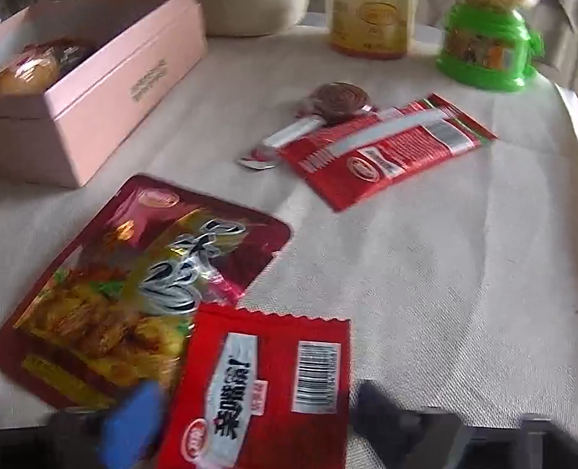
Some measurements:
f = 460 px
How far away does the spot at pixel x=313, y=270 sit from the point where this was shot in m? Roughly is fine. 0.21 m
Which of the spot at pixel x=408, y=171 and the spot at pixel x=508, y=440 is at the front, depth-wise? the spot at pixel x=508, y=440
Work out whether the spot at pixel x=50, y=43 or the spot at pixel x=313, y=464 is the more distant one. the spot at pixel x=50, y=43
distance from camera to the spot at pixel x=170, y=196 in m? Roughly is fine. 0.23 m
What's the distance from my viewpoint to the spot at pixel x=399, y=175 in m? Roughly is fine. 0.25 m
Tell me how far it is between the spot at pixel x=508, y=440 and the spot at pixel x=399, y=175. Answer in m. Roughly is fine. 0.19 m
